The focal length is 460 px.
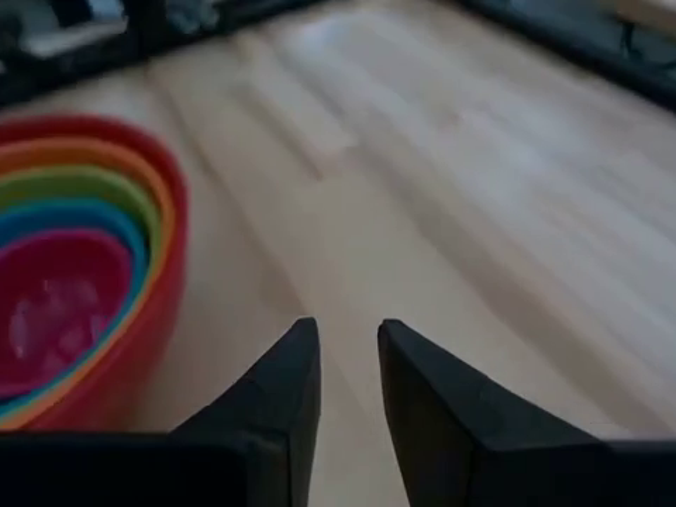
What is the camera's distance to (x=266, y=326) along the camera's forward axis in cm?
31.0

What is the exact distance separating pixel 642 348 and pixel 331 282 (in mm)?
200

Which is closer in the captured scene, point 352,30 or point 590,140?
point 590,140

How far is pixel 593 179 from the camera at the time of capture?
1.283 feet

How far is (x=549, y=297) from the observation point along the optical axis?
0.32 meters

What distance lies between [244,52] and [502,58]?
0.31 metres

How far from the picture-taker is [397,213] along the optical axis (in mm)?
374

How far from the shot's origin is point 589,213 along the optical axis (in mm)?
367

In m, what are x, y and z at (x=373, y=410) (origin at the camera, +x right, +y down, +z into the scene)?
(0.021, 0.093, 0.271)

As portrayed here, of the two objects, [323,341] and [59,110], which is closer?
[323,341]

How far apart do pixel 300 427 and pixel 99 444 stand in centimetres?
4.2

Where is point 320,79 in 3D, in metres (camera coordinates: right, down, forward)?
(-0.021, -0.197, 0.516)

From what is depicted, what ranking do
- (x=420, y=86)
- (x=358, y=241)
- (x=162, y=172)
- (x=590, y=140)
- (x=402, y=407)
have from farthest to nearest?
1. (x=420, y=86)
2. (x=590, y=140)
3. (x=358, y=241)
4. (x=162, y=172)
5. (x=402, y=407)

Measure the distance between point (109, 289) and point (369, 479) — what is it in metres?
0.19

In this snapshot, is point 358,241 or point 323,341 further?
point 358,241

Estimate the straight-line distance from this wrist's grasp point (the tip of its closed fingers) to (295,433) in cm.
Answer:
4.5

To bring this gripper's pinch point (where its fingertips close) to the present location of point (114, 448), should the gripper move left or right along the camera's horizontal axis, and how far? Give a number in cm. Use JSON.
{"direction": "left", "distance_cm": 1.9}

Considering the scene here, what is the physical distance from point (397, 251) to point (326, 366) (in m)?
0.11

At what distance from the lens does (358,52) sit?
552mm

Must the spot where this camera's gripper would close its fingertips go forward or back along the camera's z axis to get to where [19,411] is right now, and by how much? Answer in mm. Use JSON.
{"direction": "forward", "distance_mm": 62}

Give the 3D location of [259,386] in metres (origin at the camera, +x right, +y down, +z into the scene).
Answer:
(-0.012, 0.020, 0.069)

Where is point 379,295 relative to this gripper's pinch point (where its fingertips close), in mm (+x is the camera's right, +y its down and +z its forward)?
(26, 10, 214)

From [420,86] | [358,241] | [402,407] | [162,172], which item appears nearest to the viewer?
[402,407]

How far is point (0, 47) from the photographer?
53.8 centimetres

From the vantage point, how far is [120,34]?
58.8 centimetres

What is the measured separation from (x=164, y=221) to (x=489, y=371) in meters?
0.21

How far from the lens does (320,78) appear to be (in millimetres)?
519
